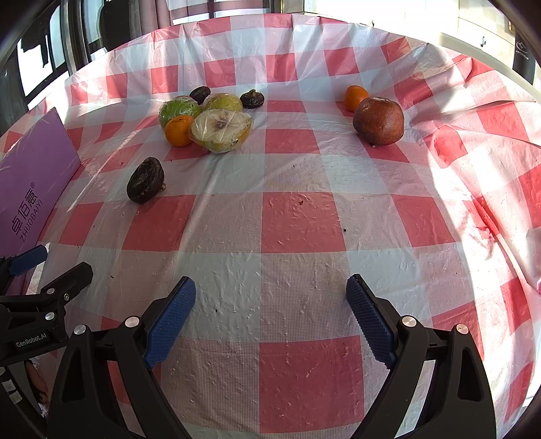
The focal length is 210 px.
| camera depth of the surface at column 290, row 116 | 25.6cm |
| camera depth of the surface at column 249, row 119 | 19.3cm |
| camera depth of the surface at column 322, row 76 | 29.1cm |
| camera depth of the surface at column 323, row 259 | 12.9cm |
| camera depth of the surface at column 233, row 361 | 9.3cm |
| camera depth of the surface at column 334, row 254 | 13.1cm |
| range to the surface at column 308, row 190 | 16.7cm |
